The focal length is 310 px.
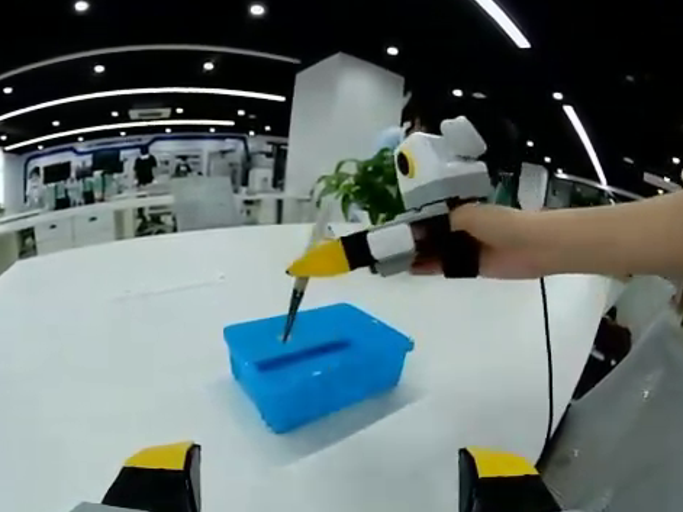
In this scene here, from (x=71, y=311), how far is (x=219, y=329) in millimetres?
301

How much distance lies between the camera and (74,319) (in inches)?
13.75

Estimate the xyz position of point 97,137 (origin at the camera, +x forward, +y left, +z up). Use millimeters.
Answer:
(3644, 3983, 2191)

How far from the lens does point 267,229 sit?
114.4cm

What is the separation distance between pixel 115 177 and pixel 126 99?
134.0cm

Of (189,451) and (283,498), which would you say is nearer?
(189,451)

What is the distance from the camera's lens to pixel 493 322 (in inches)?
19.99

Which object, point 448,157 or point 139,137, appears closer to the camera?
point 448,157

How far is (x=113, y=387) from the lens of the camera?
0.776 ft

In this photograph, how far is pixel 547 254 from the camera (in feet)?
0.684

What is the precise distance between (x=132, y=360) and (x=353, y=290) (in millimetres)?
411

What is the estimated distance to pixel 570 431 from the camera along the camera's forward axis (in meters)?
0.234

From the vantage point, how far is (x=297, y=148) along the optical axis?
11.287 ft

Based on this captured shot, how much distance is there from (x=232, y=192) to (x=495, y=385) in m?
1.873

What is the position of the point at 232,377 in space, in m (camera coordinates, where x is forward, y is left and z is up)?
(0.296, 0.118, -0.129)

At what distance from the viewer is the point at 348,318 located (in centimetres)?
38.2

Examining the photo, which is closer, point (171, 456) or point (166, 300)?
point (171, 456)

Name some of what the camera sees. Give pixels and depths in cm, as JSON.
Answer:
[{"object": "tweezers", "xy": [295, 306], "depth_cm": 25.2}]
